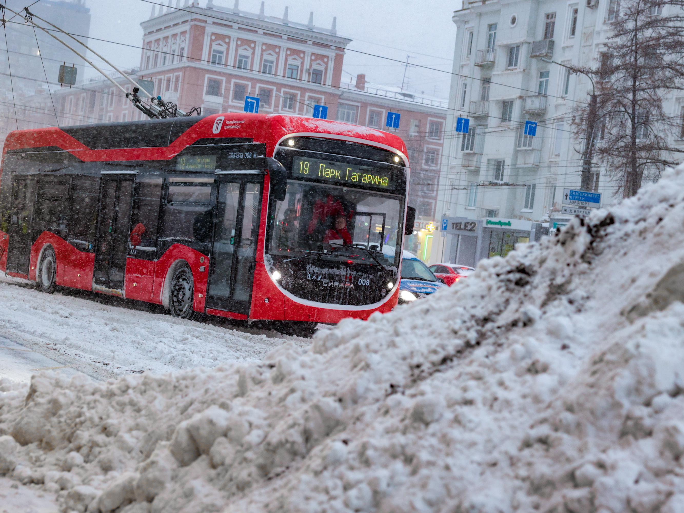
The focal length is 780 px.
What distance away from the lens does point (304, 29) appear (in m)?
69.7

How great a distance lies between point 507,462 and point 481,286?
1442mm

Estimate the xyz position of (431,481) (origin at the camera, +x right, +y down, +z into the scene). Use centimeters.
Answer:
(31, 78, 268)

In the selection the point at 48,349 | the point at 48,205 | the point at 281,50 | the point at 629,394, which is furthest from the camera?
the point at 281,50

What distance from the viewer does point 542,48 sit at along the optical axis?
141 feet

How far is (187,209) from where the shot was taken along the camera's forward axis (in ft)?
41.5

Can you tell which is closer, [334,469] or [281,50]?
[334,469]

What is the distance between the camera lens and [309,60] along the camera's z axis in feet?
232

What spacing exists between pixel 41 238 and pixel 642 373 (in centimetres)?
1600

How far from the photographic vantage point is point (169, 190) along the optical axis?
1307 cm

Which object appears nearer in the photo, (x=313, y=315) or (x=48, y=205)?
(x=313, y=315)

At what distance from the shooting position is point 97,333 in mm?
10363

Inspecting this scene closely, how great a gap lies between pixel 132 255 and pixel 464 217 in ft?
115

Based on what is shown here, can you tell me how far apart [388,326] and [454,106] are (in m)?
47.9

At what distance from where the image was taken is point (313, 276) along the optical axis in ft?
37.0

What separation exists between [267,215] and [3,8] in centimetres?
1187

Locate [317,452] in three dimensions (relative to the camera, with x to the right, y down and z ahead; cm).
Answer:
(-10, 78, 309)

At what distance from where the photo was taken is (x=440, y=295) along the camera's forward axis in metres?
4.26

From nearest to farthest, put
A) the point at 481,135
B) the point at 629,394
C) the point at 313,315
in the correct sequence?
the point at 629,394, the point at 313,315, the point at 481,135

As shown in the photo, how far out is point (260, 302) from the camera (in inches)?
441

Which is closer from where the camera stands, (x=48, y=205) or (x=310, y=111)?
(x=48, y=205)

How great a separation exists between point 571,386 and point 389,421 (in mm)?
729

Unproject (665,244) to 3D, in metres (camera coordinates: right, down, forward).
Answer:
(1.38, -0.05, 3.28)
